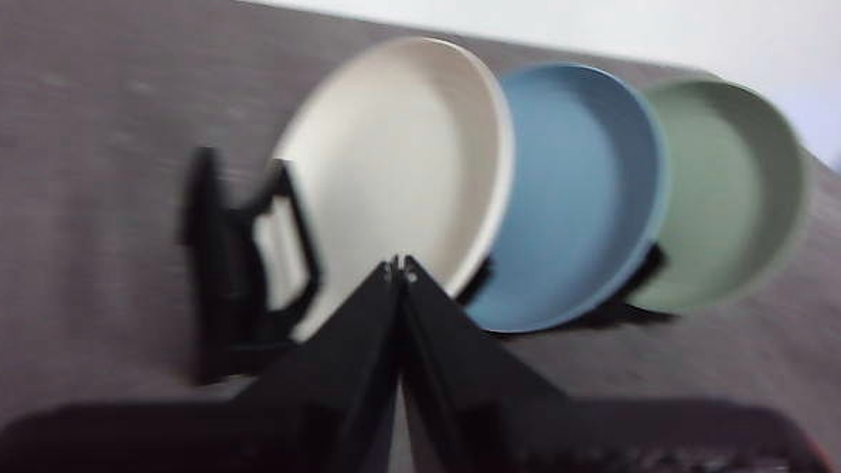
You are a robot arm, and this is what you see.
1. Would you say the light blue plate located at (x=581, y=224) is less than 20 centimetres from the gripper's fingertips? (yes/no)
no
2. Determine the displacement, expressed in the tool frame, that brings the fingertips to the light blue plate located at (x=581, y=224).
12.3 centimetres to the right, 12.8 centimetres down, 27.4 centimetres forward
